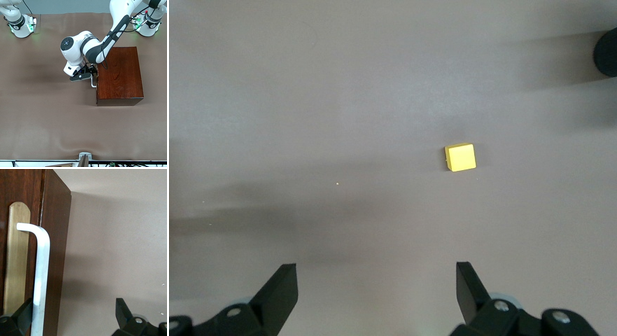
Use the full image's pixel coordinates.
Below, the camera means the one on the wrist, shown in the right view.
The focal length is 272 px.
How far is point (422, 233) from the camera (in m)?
0.626
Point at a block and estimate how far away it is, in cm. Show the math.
Location: (459, 157)
Edges: (458, 144), (462, 170)
Size in the image = √((462 - 458)² + (170 - 144)²) = 26 px
Physical size ≈ 5.3 cm
Distance from the camera = focal length · physical size / size in the image = 272 · 5.3 / 26 = 55.4 cm
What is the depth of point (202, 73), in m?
0.570
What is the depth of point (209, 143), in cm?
59.4
